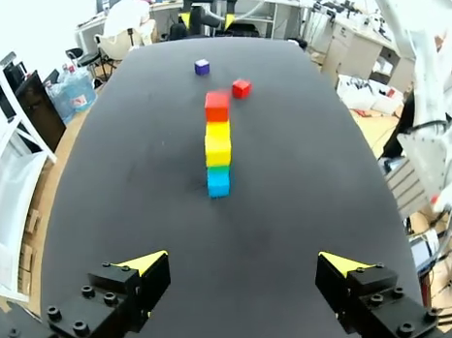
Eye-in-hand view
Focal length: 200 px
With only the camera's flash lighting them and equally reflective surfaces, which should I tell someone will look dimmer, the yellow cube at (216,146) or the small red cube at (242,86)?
the small red cube
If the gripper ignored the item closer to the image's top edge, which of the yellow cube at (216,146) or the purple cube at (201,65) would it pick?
the yellow cube
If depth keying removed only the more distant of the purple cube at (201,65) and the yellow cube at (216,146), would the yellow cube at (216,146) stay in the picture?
yes
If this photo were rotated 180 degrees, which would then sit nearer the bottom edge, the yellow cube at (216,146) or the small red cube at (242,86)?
the small red cube
